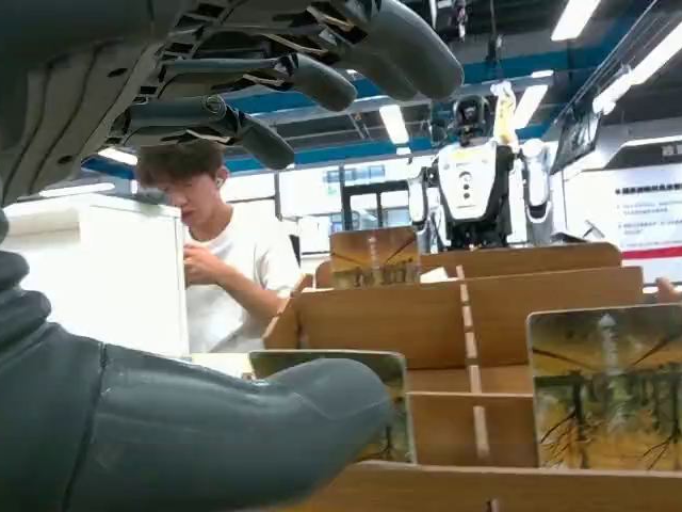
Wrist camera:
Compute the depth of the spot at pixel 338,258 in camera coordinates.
11.2 in
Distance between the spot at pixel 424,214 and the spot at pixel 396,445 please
94.4 in
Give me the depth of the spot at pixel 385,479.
5.8 in
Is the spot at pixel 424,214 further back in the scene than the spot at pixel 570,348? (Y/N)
Y
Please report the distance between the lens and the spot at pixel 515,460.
6.7 in
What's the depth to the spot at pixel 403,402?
6.0 in
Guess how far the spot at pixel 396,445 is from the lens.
6.2 in
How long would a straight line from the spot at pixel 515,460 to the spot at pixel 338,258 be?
6.0 in
